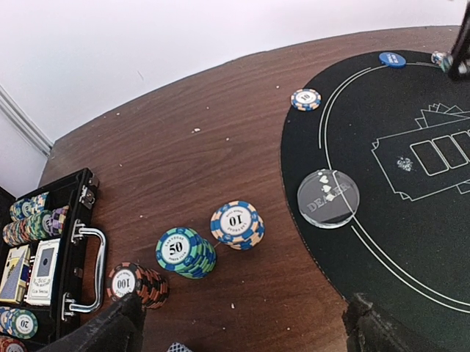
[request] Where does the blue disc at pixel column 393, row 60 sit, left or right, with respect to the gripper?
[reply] The blue disc at pixel column 393, row 60? right.
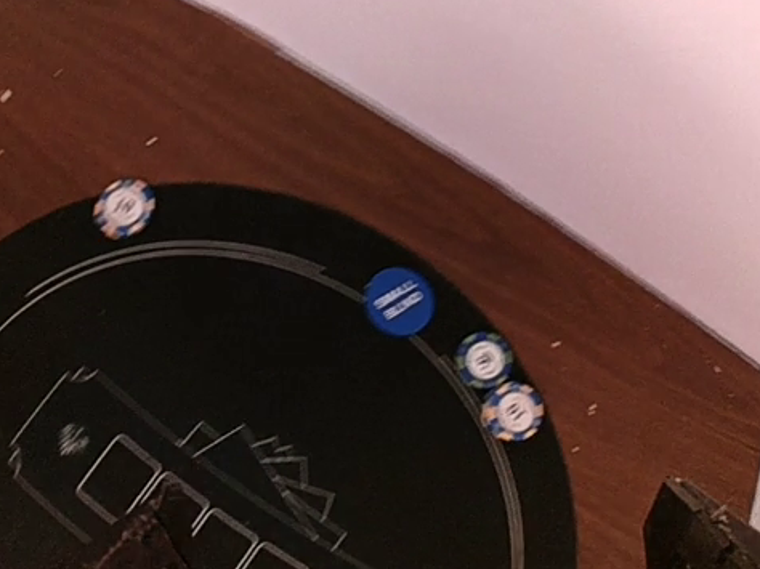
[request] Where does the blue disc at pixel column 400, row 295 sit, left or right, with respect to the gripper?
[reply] The blue disc at pixel column 400, row 295? left.
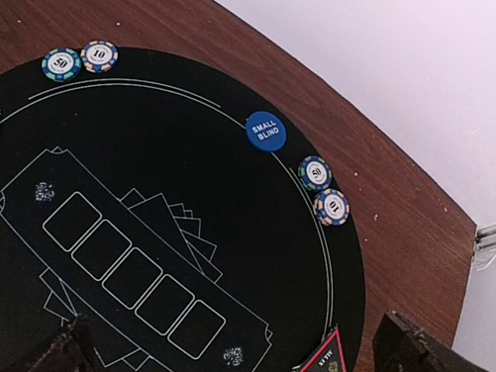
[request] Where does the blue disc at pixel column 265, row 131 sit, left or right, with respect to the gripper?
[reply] The blue disc at pixel column 265, row 131? right.
